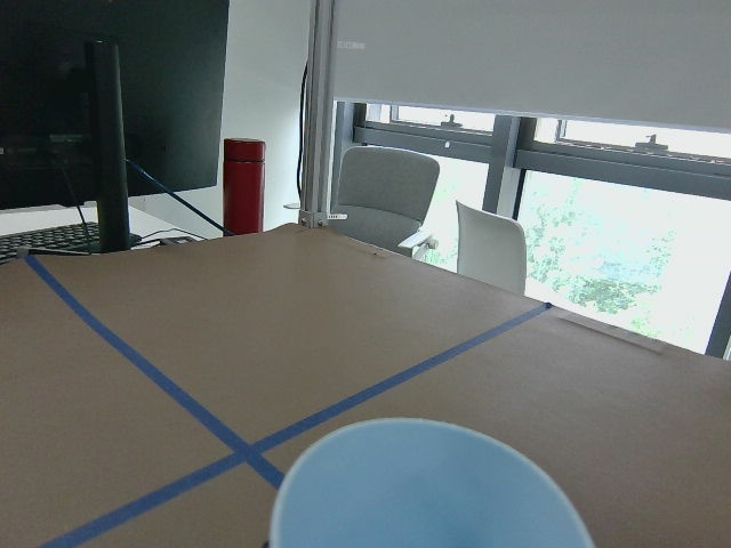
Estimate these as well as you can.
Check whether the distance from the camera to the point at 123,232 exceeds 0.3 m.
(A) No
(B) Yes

B

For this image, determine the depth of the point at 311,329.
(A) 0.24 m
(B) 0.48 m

B

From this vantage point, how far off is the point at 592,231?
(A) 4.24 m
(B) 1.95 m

B

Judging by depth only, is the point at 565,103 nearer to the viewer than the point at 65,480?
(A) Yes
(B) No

B

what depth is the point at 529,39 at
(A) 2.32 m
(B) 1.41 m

B

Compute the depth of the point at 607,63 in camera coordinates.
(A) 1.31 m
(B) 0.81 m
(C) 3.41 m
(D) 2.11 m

A

